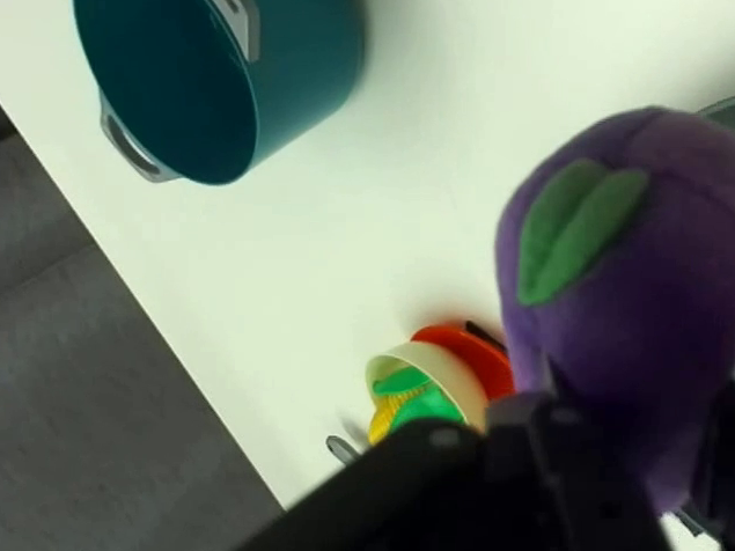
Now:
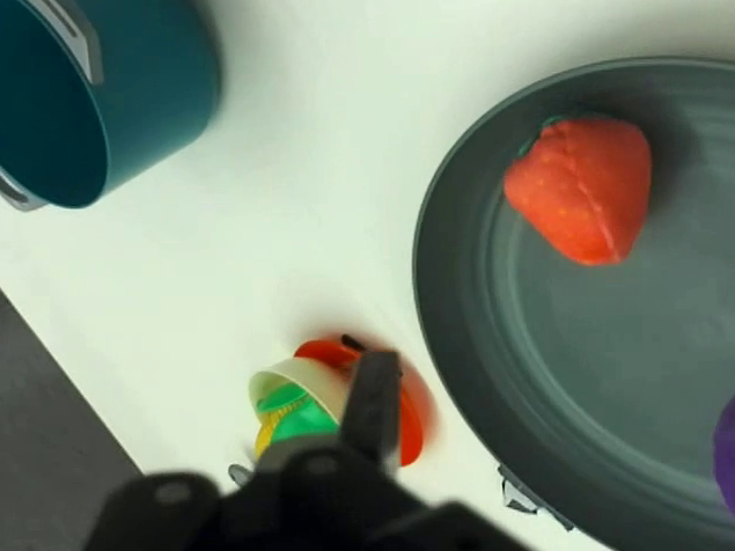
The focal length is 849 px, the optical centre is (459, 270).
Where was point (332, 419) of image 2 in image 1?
[456, 405]
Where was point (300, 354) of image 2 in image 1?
[418, 339]
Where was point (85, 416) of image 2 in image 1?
[155, 361]
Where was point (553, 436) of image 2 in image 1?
hidden
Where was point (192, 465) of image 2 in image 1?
[283, 430]
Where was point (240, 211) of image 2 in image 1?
[367, 189]
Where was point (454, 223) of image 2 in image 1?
hidden
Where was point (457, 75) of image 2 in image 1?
[639, 68]
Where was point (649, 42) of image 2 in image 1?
out of view
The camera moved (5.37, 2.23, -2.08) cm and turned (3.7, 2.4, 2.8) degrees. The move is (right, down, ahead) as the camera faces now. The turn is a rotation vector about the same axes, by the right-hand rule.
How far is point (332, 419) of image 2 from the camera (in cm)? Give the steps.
Match in image 1: (456, 405)
Lens distortion: small
Corrected for the turn = (456, 405) rotated by (-3.7, -2.4, -2.8) degrees = (428, 463)
Parallax in x = 428 - 332 = 96 px
Pixels from centre = 428 - 459 = -31 px
Depth = (focal length × move right - pixels from centre × move ahead) / parallax = (849 × 5.37 - (-31) × (-2.08)) / 96 = (4559.13 - 64.48) / 96 = 4494.65 / 96 = 46.8 cm
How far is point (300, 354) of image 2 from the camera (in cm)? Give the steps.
Match in image 1: (418, 339)
Lens distortion: small
Corrected for the turn = (418, 339) rotated by (-3.7, -2.4, -2.8) degrees = (387, 398)
Parallax in x = 387 - 300 = 87 px
Pixels from centre = 387 - 459 = -72 px
Depth = (focal length × move right - pixels from centre × move ahead) / parallax = (849 × 5.37 - (-72) × (-2.08)) / 87 = (4559.13 - 149.76) / 87 = 4409.37 / 87 = 50.7 cm
